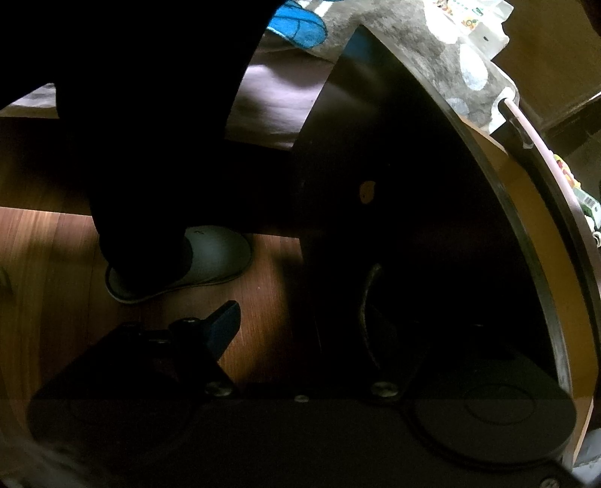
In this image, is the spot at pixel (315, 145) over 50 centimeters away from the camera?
nope
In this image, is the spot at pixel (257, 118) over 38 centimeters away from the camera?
nope
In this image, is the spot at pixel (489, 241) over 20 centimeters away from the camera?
nope
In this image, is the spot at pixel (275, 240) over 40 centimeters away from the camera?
yep
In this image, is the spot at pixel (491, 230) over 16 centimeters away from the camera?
nope
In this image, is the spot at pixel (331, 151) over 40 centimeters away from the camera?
nope
